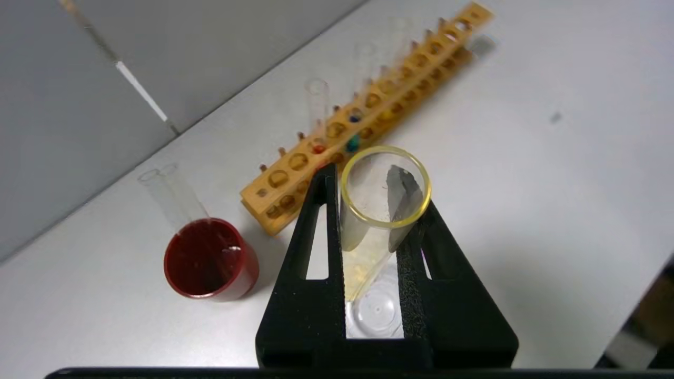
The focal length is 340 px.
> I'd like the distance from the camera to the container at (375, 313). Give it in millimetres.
393 mm
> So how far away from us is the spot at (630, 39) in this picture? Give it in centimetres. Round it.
53 cm
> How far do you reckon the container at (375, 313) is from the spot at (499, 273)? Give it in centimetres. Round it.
16 cm
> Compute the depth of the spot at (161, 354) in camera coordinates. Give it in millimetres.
391 mm
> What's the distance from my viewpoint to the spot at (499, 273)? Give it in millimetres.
404 mm
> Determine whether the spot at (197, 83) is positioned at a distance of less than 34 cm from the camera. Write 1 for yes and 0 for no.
0
